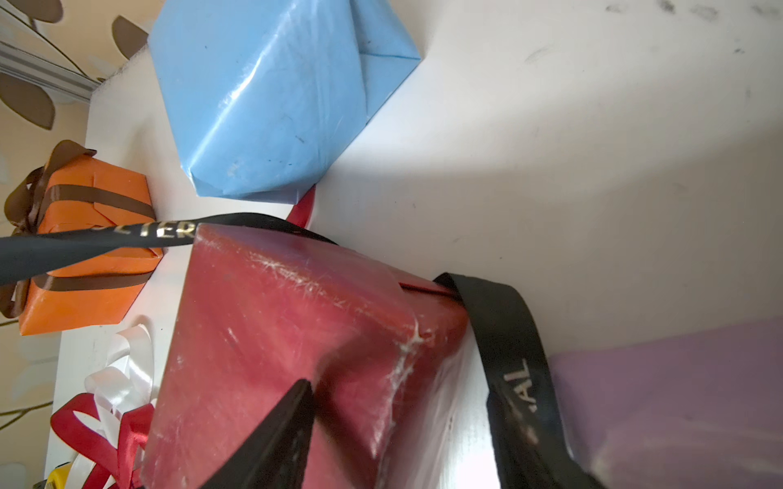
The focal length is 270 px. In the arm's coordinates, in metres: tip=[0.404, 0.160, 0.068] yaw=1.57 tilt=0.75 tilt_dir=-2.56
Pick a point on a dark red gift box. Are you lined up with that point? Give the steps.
Dark red gift box: at (292, 309)
Spot straight below the gripper: (399, 395)
Offset right in the picture ≈ -0.039 m
Offset up in the picture ≈ 0.027 m
Picture right, in the arm's axes = (cos(yaw), sin(yaw)) = (cos(1.57), sin(1.57)) = (0.001, 1.000)
Picture up, in the arm's axes = (-sin(yaw), cos(yaw)) = (-1.000, 0.001)
Move = offset right × picture right + offset up × picture up = -0.039 × (0.001, 1.000) + 0.027 × (-1.000, 0.001) = (-0.027, -0.039) m
Target = tip + move = (0.404, 0.160) + (-0.027, -0.039) = (0.377, 0.121) m
Distance to move = √((-0.027)² + (-0.039)²) = 0.047 m
Lined up (within 0.02 m)? 0.047 ≥ 0.02, so no
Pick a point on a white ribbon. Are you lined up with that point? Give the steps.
White ribbon: at (118, 386)
Spot straight below the gripper: (399, 395)
Offset right in the picture ≈ -0.397 m
Offset up in the picture ≈ -0.077 m, after correcting for the viewing angle (in raw pixels, the point is above the landing spot)
Picture right, in the arm's axes = (cos(yaw), sin(yaw)) = (cos(1.57), sin(1.57)) = (0.001, 1.000)
Picture up, in the arm's axes = (-sin(yaw), cos(yaw)) = (-1.000, 0.001)
Move = offset right × picture right + offset up × picture up = -0.397 × (0.001, 1.000) + (-0.077) × (-1.000, 0.001) = (0.077, -0.397) m
Target = tip + move = (0.404, 0.160) + (0.077, -0.397) = (0.481, -0.237) m
Distance to move = √(0.077² + (-0.397)²) = 0.404 m
Lined up (within 0.02 m)? 0.404 ≥ 0.02, so no
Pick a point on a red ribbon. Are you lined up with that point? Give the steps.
Red ribbon: at (112, 461)
Spot straight below the gripper: (399, 395)
Offset right in the picture ≈ -0.403 m
Offset up in the picture ≈ -0.155 m
Picture right, in the arm's axes = (cos(yaw), sin(yaw)) = (cos(1.57), sin(1.57)) = (0.001, 1.000)
Picture up, in the arm's axes = (-sin(yaw), cos(yaw)) = (-1.000, 0.001)
Move = offset right × picture right + offset up × picture up = -0.403 × (0.001, 1.000) + (-0.155) × (-1.000, 0.001) = (0.155, -0.403) m
Target = tip + move = (0.404, 0.160) + (0.155, -0.403) = (0.559, -0.243) m
Distance to move = √(0.155² + (-0.403)²) = 0.432 m
Lined up (within 0.02 m)? 0.432 ≥ 0.02, so no
